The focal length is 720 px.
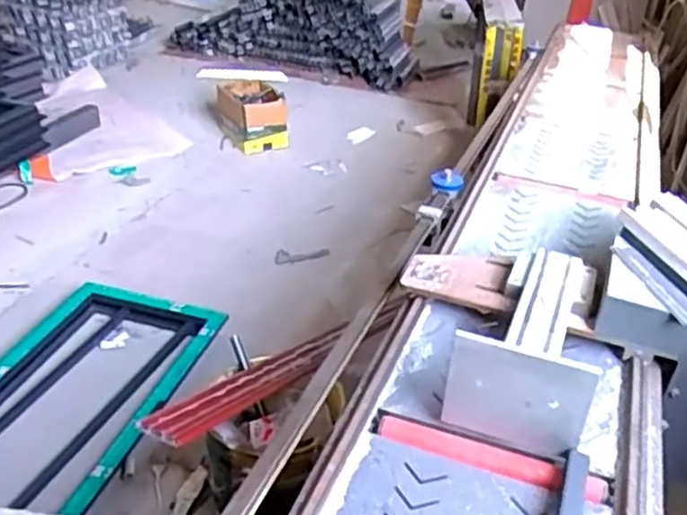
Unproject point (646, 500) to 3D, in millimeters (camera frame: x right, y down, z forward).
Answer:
(383, 307, 891)

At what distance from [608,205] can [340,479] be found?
3.303 ft

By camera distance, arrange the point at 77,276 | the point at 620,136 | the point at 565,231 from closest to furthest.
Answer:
the point at 565,231 → the point at 620,136 → the point at 77,276

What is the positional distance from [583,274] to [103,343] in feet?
4.848

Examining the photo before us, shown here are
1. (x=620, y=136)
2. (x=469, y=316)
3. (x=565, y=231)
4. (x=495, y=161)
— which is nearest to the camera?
(x=469, y=316)

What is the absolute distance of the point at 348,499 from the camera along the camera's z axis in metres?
0.873

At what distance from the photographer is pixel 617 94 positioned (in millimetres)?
2377

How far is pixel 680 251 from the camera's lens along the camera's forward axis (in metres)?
1.194

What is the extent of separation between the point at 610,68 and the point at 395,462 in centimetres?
209.2

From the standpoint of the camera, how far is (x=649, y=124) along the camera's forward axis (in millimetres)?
2024

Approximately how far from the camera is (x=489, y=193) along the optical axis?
1654 mm

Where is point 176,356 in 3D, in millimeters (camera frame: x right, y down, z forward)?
(-481, 286, 2104)

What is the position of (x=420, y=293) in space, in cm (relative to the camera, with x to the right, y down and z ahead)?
(13.2, 6.0, 121.6)

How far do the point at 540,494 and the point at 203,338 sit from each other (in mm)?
1394

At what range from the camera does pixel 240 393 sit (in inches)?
55.08

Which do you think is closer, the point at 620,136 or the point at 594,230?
the point at 594,230

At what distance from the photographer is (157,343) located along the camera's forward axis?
218.5cm

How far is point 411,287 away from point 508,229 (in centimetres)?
39.2

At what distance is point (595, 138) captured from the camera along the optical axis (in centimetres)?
195.8

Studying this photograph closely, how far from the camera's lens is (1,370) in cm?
193.6

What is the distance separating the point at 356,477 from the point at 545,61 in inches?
79.69

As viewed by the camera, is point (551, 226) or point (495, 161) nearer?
point (551, 226)

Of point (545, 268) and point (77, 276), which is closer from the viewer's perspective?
point (545, 268)
